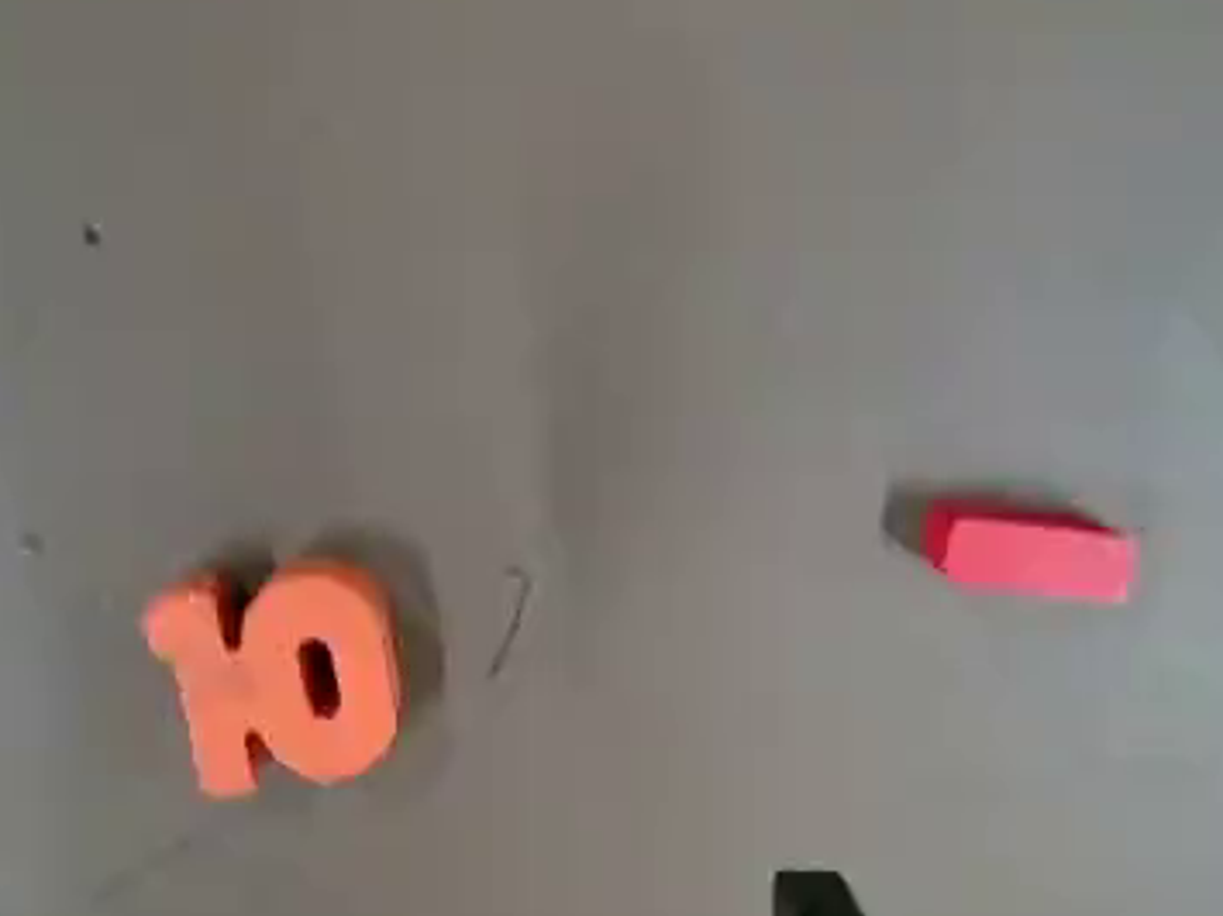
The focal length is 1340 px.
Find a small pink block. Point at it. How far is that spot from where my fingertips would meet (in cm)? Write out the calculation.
Where the fingertips would meet: pixel (396, 890), depth ≈ 15.6 cm
Small pink block: pixel (1052, 556), depth ≈ 22.1 cm
Forward = object depth - fingertip depth = 22.1 - 15.6 = 6.5 cm
Right of the fingertips ≈ 10.5 cm
Down from the fingertips ≈ -3.2 cm
Distance = √(forward² + right² + down²) = √(6.5² + 10.5² + (-3.2)²) = 12.8 cm
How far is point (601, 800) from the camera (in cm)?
24.3
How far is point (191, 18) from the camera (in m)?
0.219
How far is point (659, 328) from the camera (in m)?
0.226
